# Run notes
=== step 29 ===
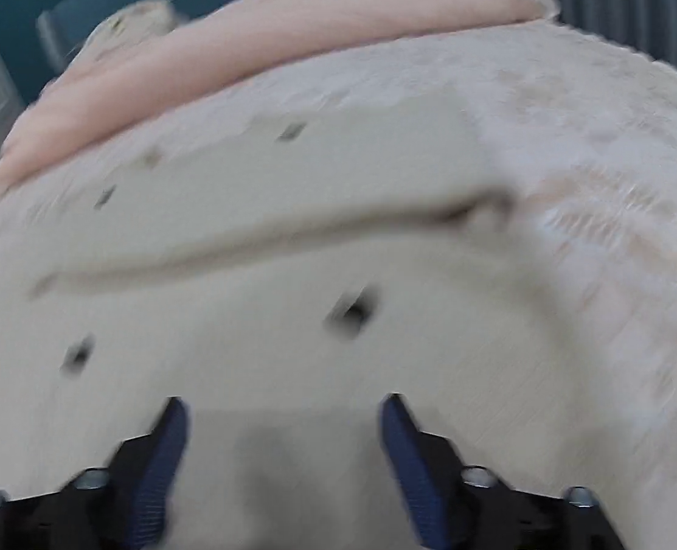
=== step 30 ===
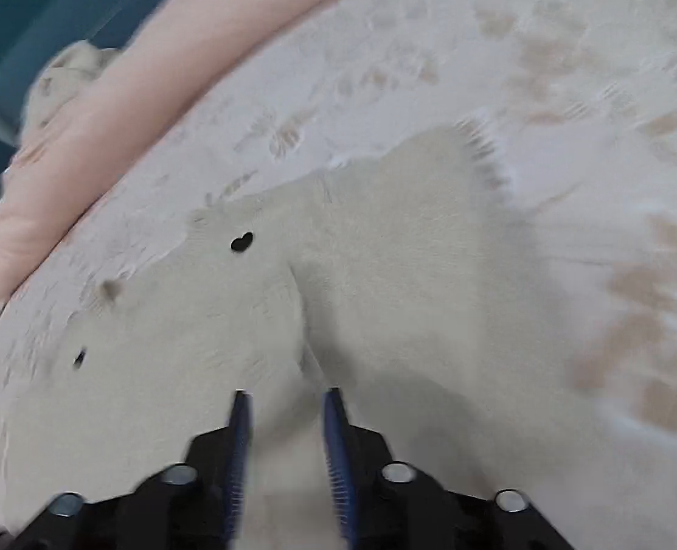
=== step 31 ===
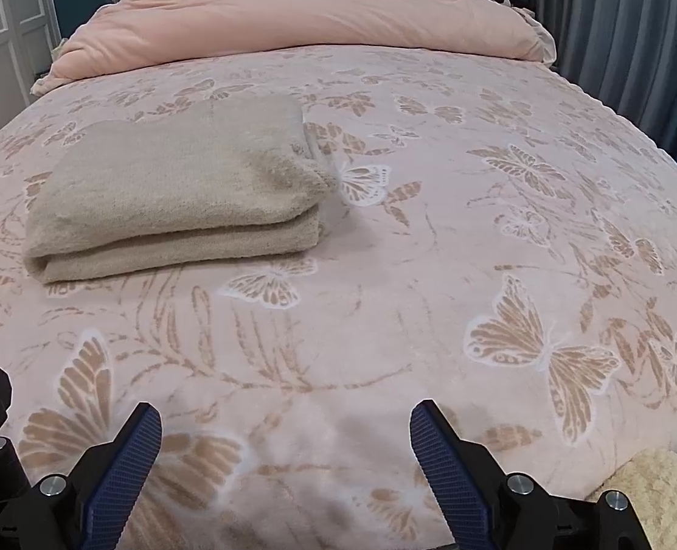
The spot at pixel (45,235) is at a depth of 21.2 cm.
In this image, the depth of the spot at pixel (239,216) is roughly 23.9 cm.
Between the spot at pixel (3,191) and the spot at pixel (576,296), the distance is 65.7 cm.
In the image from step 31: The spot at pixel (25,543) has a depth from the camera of 3.8 cm.
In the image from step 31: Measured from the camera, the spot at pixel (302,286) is 25.2 cm away.
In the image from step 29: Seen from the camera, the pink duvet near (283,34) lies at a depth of 70.1 cm.
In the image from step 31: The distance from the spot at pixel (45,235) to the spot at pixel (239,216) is 14.9 cm.
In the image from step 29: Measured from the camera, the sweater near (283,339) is 16.5 cm away.
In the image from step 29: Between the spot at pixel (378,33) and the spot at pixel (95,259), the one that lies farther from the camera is the spot at pixel (378,33).
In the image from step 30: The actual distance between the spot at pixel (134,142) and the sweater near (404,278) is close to 59.6 cm.
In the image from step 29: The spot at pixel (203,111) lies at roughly 57.3 cm from the camera.
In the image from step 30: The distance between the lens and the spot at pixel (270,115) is 40.2 cm.
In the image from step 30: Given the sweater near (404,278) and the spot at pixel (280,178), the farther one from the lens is the spot at pixel (280,178).
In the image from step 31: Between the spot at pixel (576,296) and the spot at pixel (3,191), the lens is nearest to the spot at pixel (576,296).
